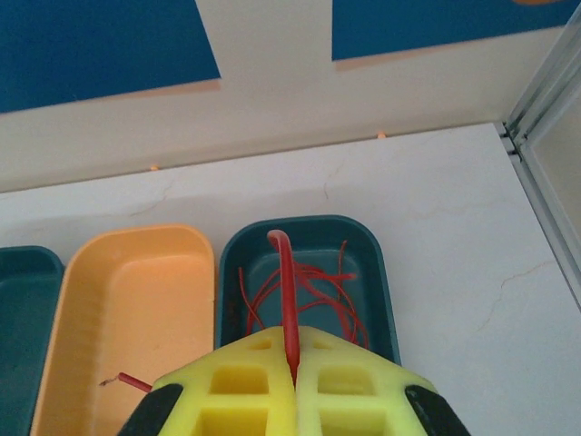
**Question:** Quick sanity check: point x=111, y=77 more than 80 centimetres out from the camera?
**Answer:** no

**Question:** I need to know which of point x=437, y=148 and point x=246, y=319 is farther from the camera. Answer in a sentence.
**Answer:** My answer is point x=437, y=148.

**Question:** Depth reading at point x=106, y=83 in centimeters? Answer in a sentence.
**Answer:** It's about 38.2 centimetres away.

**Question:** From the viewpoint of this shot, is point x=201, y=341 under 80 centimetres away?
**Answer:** yes

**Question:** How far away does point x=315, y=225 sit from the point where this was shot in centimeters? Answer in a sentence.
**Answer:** I'd say 38.4 centimetres.

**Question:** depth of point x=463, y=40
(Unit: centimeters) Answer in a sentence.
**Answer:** Point x=463, y=40 sits about 38.2 centimetres away.

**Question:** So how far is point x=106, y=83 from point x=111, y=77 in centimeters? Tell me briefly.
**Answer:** Approximately 1.0 centimetres.

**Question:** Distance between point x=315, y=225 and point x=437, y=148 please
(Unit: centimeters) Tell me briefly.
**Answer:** roughly 21.9 centimetres

